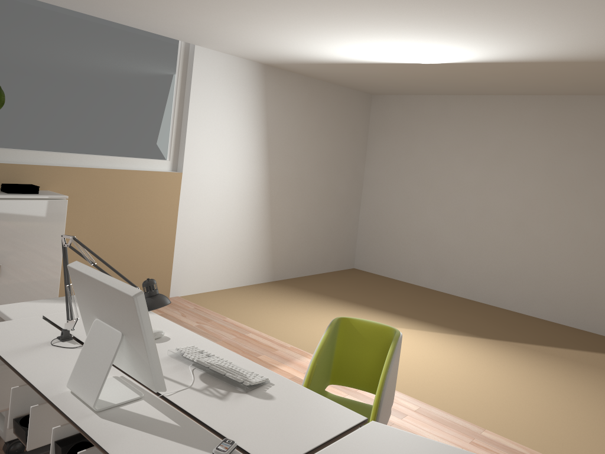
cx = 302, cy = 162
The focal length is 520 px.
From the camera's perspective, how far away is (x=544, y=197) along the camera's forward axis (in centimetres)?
616

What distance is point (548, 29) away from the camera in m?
3.51

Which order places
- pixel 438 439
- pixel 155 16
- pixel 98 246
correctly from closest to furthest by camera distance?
1. pixel 438 439
2. pixel 155 16
3. pixel 98 246

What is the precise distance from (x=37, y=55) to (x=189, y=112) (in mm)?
1527

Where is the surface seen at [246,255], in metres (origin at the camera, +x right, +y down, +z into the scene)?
(-0.66, 1.10, 6.17)

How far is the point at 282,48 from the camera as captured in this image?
509cm

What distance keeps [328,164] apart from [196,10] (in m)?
3.59

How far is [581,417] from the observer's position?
3.61 metres

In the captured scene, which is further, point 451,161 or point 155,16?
point 451,161

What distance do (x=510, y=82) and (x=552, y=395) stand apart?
314cm

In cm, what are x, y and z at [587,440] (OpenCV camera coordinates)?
(181, 176, 329)

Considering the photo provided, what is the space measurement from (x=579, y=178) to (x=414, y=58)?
8.58 ft

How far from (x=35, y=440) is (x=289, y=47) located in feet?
12.7

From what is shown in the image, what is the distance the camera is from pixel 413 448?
5.57 ft

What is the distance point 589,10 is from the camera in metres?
3.04

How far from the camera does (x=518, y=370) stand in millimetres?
4368

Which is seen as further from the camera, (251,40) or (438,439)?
(251,40)

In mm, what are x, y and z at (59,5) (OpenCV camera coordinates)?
(-1990, -1289, 4255)

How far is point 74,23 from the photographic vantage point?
4.52 meters

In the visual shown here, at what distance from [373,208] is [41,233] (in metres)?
4.82

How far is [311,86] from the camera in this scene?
677 cm

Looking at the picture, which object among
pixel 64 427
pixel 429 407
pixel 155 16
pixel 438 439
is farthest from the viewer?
pixel 155 16

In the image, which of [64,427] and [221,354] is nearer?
[64,427]
